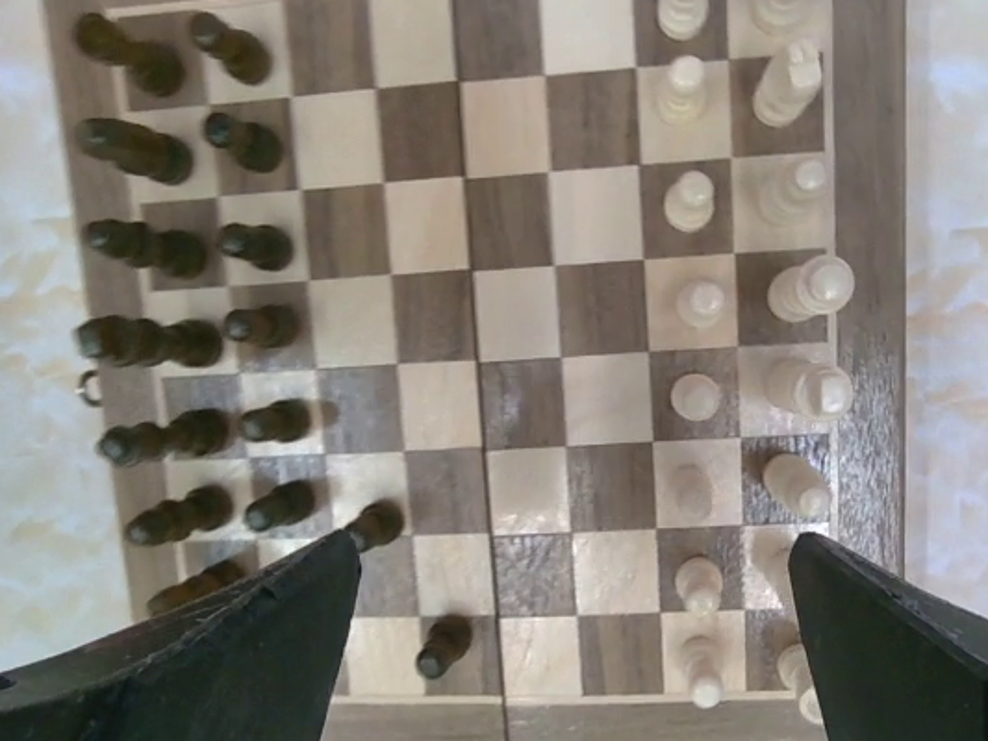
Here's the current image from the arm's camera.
Input: If you kept only the pixel columns with index below width / 2, would the dark brown pawn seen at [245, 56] still be visible?
Output: Yes
Input: If the dark brown pawn were slid sideways to the farther side edge of the photo, which edge would it reach, left or right?
Output: Right
